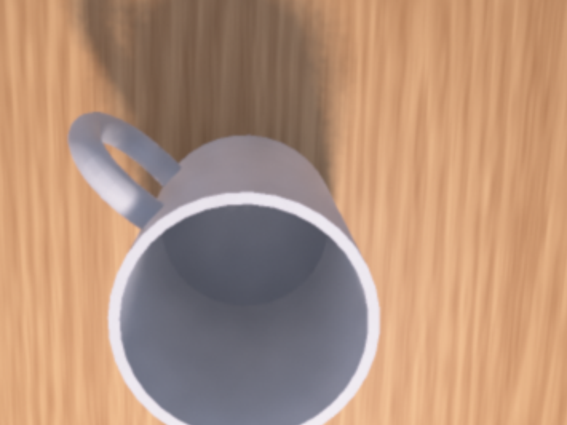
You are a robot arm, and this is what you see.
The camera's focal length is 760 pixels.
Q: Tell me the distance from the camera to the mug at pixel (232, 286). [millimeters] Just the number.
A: 314
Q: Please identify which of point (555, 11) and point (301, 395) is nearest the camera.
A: point (301, 395)
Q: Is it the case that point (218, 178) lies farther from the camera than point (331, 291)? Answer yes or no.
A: No
